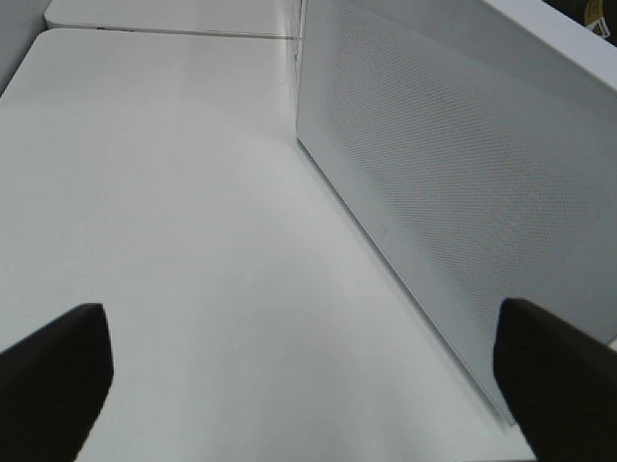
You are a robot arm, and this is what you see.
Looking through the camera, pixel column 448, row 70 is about 11.9 inches away.
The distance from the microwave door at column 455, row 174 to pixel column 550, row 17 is 4.3 inches.
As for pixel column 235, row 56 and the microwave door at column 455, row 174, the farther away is pixel column 235, row 56.
